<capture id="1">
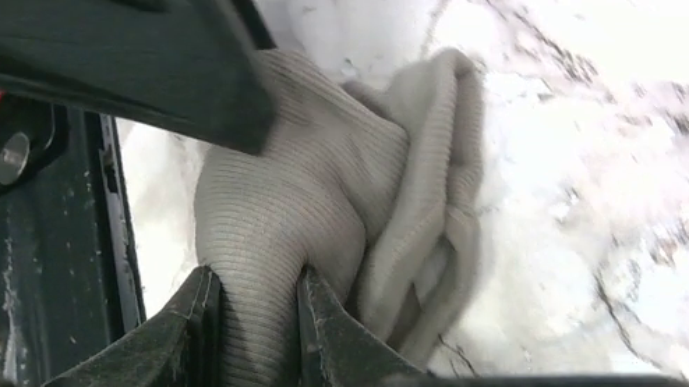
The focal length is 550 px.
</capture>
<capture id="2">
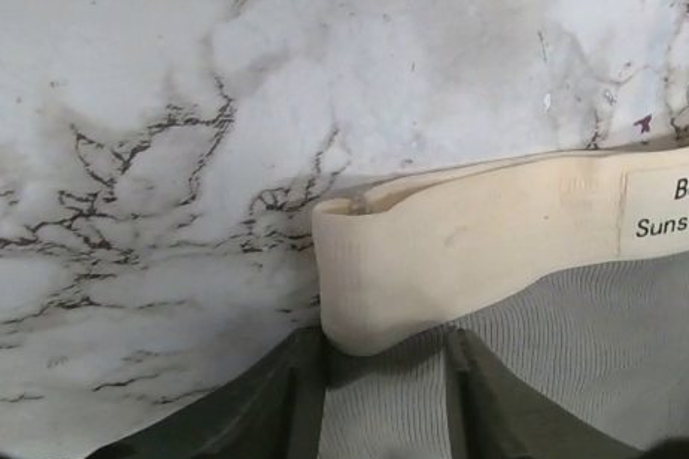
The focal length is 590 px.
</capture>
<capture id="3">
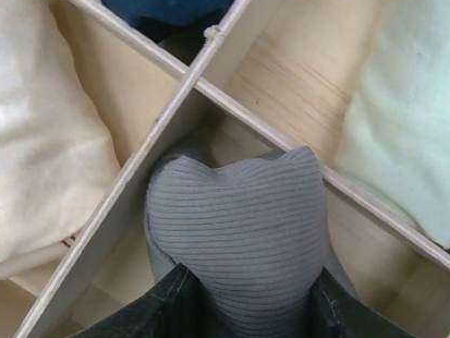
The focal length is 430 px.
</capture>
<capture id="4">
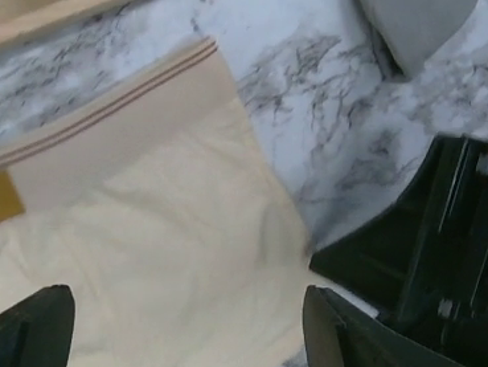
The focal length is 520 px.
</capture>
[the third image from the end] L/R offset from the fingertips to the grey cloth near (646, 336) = 9.0 centimetres to the right
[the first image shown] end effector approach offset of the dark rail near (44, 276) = 6.5 centimetres
